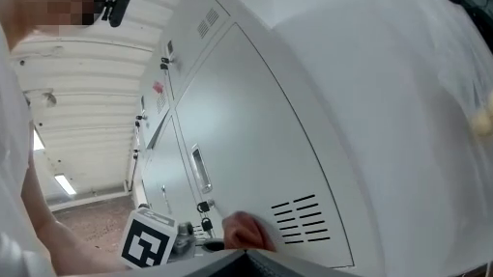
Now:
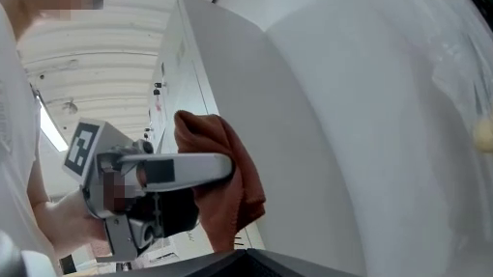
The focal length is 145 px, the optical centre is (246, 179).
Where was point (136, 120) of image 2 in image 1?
[120, 119]
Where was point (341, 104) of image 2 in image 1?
[356, 99]
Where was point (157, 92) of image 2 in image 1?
[163, 67]
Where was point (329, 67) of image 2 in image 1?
[343, 65]
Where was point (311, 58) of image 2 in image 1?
[325, 56]
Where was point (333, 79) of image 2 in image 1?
[347, 76]
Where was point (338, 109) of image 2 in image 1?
[354, 103]
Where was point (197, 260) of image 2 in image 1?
on the gripper
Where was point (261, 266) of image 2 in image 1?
on the gripper
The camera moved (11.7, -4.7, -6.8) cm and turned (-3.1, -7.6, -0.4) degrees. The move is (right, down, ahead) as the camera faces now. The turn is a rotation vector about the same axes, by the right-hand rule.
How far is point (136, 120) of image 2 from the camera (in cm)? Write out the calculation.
Match in image 1: (120, 119)
Lens distortion: too large to triangulate
Depth by eye: about 202.6 cm
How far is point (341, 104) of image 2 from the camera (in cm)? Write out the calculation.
Match in image 1: (356, 99)
Lens distortion: too large to triangulate
Depth by eye: about 38.6 cm
